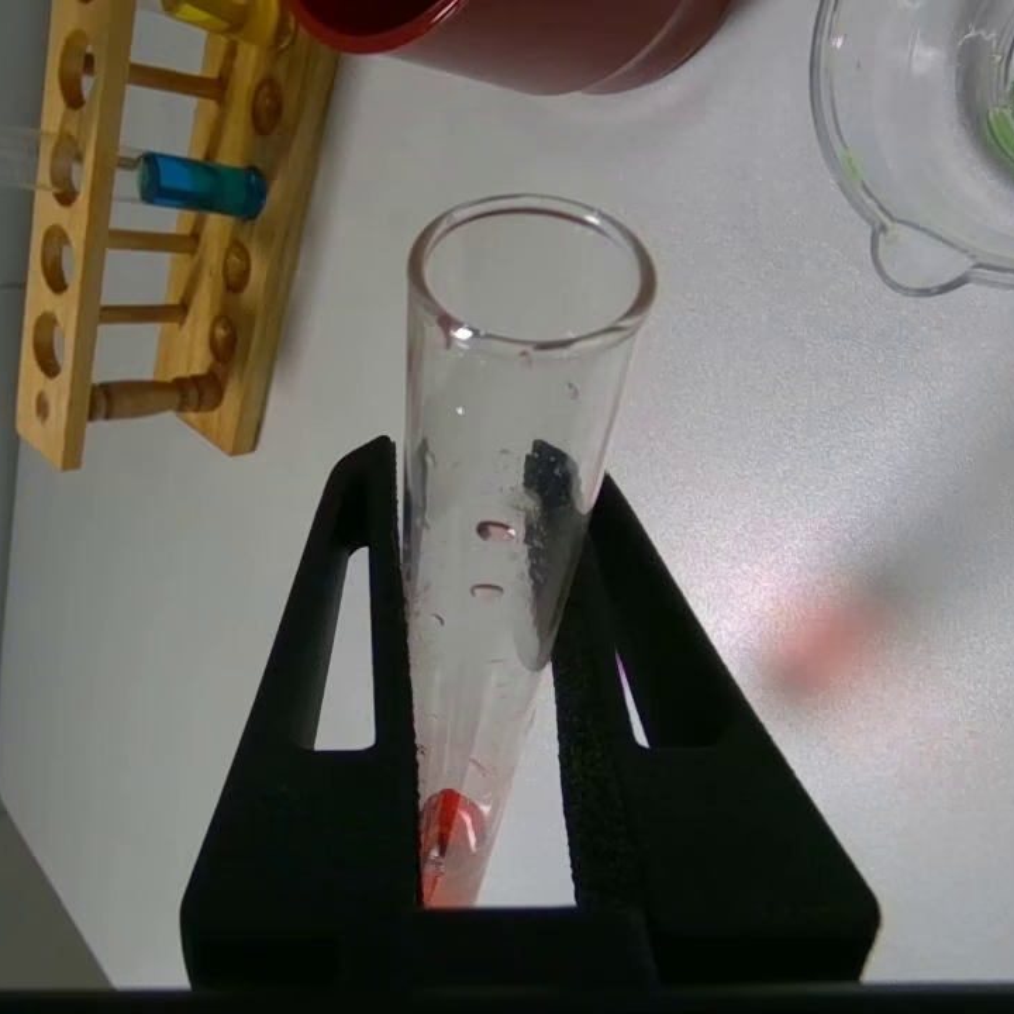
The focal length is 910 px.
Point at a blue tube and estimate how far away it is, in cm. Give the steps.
Pixel: (185, 185)
Edge pixels: (138, 176), (266, 196)
Span in pixels = √((266 - 138)² + (196 - 176)²) = 130 px
Real span ≈ 4.8 cm
Distance from the camera = focal length · real span / span in pixels = 910 · 4.8 / 130 = 33.6 cm
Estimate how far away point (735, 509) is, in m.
0.24
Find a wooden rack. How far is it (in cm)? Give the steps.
Pixel: (261, 89)
Edge pixels: (34, 222), (299, 245)
Span in pixels = √((299 - 34)² + (245 - 222)²) = 266 px
Real span ≈ 9.3 cm
Distance from the camera = focal length · real span / span in pixels = 910 · 9.3 / 266 = 31.8 cm
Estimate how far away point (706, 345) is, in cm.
23.5
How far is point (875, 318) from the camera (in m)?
0.21
